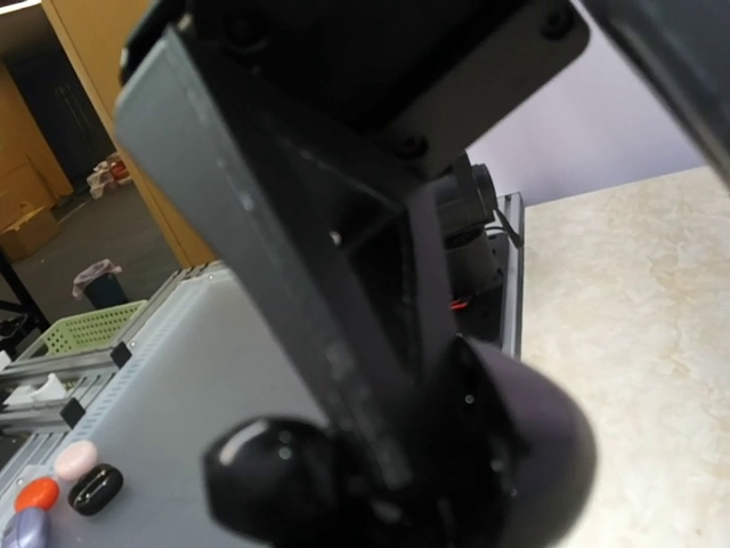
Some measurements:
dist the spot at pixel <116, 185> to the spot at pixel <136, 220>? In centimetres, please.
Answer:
144.5 centimetres.
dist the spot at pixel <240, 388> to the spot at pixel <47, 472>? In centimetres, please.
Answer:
24.2 centimetres.
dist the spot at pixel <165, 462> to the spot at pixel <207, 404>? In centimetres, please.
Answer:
7.9 centimetres.
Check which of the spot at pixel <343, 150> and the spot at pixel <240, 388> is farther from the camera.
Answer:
The spot at pixel <240, 388>.
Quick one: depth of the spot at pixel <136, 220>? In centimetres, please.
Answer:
476.7 centimetres.
